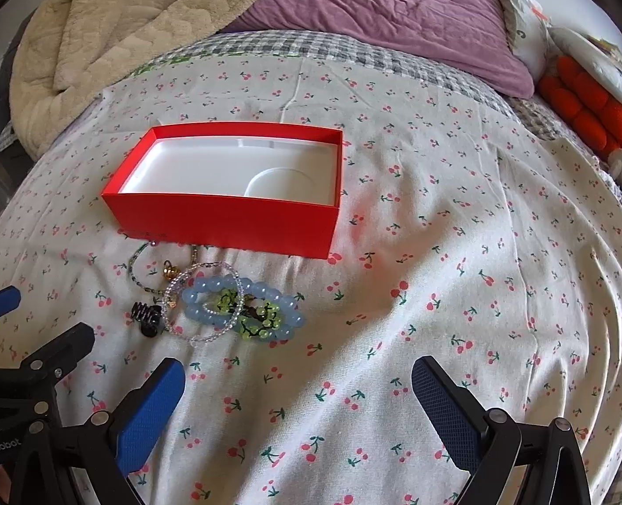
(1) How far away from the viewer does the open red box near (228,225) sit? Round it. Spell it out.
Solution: Eighteen centimetres
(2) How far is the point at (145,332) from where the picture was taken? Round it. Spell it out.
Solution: Sixteen centimetres
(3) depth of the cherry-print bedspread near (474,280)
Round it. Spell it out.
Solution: Twenty centimetres
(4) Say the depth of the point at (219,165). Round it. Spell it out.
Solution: Twenty centimetres
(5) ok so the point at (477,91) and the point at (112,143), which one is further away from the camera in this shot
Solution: The point at (477,91)
